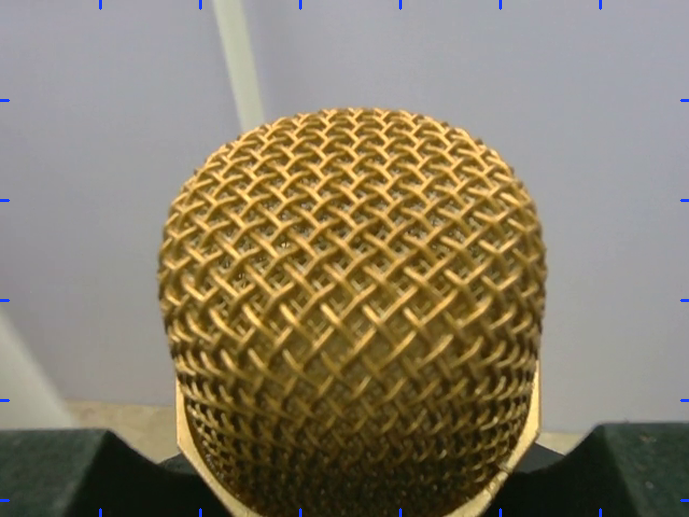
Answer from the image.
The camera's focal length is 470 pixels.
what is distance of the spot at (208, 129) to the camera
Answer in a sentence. Its depth is about 51.2 centimeters.
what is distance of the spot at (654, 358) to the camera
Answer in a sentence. The depth is 57.6 centimeters.
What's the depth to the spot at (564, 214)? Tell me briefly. Roughly 49.0 centimeters from the viewpoint.
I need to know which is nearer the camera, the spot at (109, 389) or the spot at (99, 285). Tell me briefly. The spot at (99, 285), I think.
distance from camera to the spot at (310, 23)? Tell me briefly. Close to 42.9 centimeters.
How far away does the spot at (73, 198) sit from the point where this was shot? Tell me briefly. Somewhere near 59.3 centimeters.
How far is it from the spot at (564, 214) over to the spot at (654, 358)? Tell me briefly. Best guess: 25.6 centimeters.
